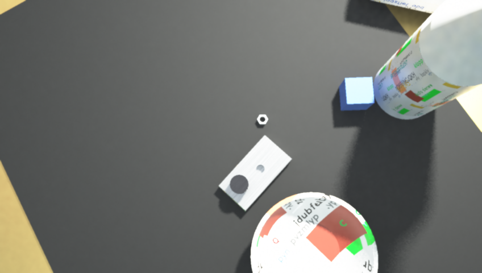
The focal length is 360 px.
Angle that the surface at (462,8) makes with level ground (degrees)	62
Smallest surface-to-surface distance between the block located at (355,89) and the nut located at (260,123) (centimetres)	8
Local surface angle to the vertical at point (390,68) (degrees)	0
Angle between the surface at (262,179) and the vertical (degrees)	90
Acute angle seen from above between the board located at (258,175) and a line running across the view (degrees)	48
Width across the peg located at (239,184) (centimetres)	2
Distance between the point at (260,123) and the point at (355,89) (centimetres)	10
